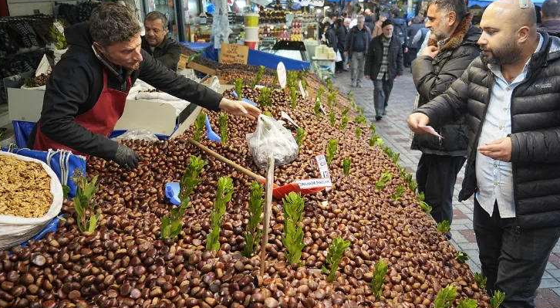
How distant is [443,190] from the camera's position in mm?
3239

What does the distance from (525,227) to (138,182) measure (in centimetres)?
209

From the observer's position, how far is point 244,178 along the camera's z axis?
7.90 ft

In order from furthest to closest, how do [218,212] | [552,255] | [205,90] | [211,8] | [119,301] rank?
[211,8], [552,255], [205,90], [218,212], [119,301]

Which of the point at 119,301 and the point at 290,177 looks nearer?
the point at 119,301

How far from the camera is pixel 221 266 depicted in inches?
61.0

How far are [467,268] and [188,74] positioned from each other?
13.2ft

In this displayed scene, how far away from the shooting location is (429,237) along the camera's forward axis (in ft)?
7.88

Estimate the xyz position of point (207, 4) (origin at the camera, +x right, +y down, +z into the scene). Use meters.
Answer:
(-3.05, -6.33, 17.25)

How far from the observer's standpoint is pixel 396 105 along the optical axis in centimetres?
930

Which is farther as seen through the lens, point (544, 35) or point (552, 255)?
point (552, 255)

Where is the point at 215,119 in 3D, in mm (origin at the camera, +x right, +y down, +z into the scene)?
(-565, -306, 3600)

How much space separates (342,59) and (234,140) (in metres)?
12.6

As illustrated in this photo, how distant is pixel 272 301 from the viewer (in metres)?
1.40

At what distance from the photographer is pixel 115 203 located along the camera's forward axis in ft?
6.79

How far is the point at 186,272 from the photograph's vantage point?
1.55 meters

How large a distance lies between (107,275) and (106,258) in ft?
0.30

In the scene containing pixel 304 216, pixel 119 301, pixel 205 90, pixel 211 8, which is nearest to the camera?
pixel 119 301

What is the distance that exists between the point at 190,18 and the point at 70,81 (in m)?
12.4

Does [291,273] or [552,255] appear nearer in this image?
[291,273]

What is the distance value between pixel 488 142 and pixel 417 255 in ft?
2.38

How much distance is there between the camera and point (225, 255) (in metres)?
1.61

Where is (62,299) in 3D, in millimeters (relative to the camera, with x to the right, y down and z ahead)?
(-777, 522, 1484)
